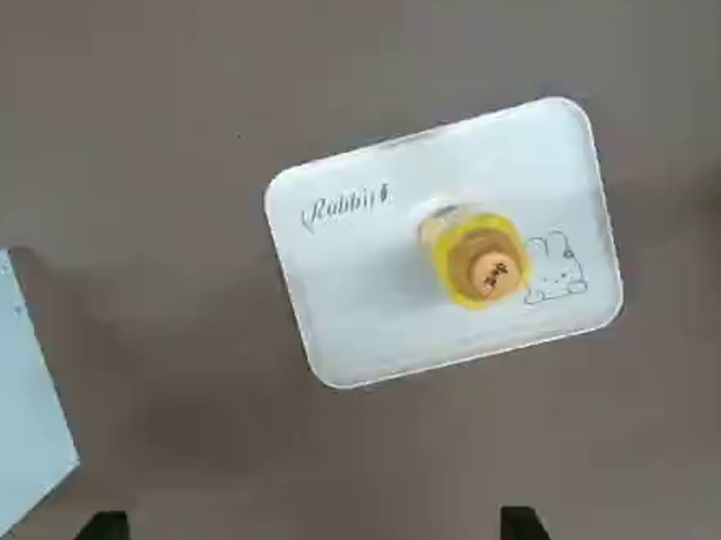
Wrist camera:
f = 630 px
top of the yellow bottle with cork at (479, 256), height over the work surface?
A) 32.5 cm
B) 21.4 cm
B
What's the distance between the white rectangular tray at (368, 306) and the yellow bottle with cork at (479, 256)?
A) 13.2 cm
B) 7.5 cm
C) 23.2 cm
C
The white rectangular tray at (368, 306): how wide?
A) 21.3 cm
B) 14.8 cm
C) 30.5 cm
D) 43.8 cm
C
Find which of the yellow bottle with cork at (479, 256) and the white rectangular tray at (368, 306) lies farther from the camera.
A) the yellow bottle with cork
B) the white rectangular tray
B
